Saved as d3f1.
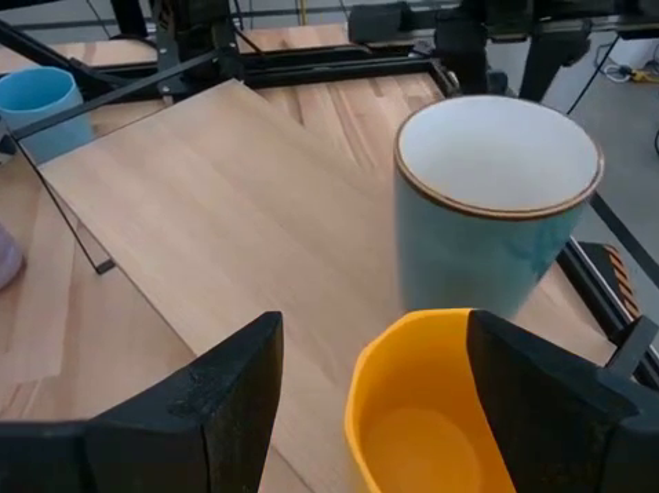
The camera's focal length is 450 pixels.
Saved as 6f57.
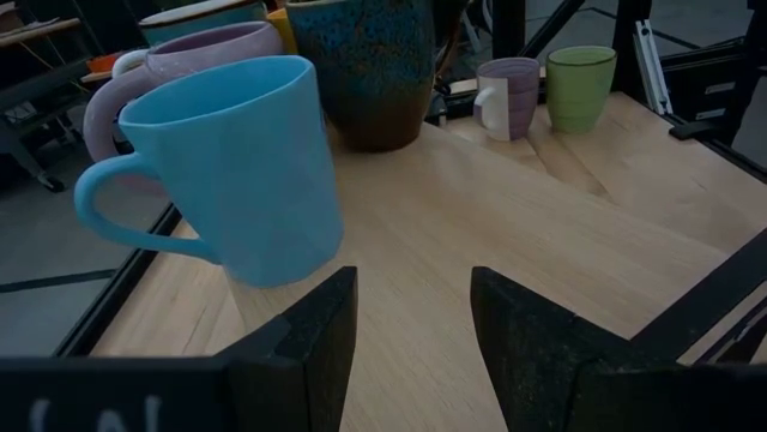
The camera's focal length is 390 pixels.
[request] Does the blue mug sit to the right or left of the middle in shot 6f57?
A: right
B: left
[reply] B
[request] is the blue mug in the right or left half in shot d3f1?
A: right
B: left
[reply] A
